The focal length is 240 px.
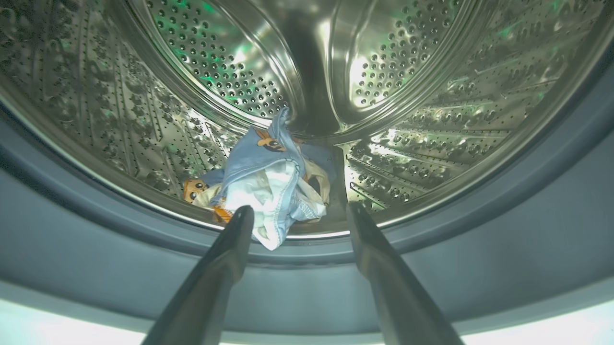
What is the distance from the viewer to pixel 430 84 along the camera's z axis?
33.3 cm
